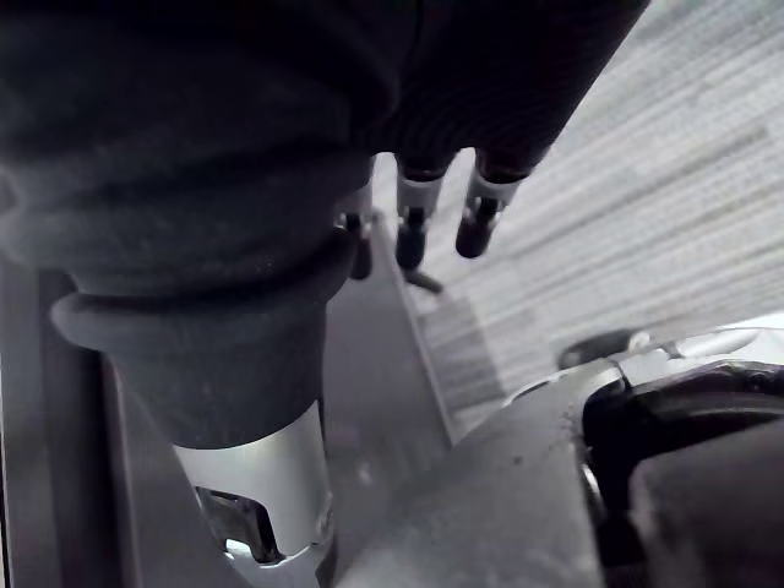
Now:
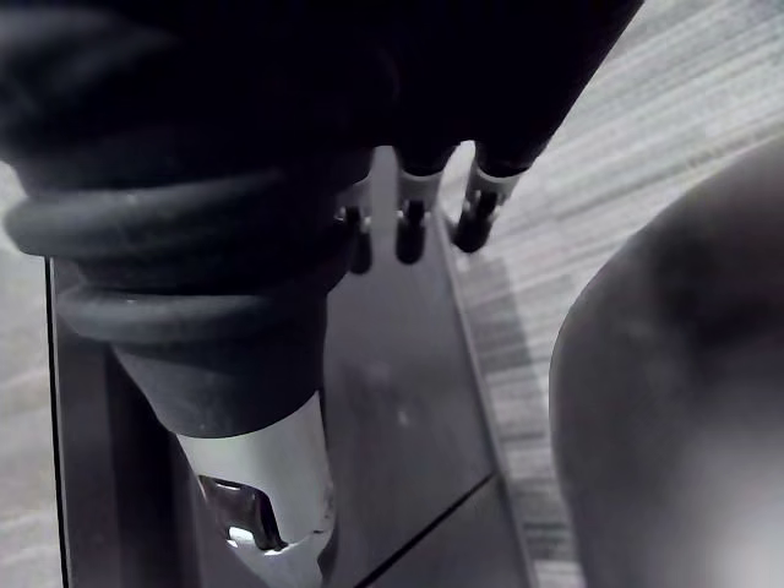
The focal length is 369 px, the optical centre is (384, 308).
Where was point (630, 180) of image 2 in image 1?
[574, 219]
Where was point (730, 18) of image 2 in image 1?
[647, 69]
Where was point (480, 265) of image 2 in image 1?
[447, 304]
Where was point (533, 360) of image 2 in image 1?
[506, 392]
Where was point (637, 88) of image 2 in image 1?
[571, 136]
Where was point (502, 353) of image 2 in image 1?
[474, 388]
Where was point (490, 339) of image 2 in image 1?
[460, 376]
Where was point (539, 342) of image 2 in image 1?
[510, 374]
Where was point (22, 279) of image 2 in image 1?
out of view
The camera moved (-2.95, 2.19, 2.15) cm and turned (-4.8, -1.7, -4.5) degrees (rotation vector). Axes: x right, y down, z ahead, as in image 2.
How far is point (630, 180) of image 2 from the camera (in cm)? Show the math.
Match in image 1: (574, 219)
Lens distortion: small
With the camera's turn undone = (574, 219) rotated by (4.8, 1.7, 4.5) degrees = (601, 200)
Shift in x = 601 − 630 = -29 px
Pixels from centre = 601 − 384 = 217 px
Depth = (focal length × move right − pixels from centre × move ahead) / shift = (369 × (-2.95) − 217 × 2.15) / (-29) = (-1088.55 − 466.55) / (-29) = -1555.1 / (-29) = 53.6 cm
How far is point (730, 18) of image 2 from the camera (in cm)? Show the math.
Match in image 1: (647, 69)
Lens distortion: too large to triangulate
Depth ≈ 47.2 cm
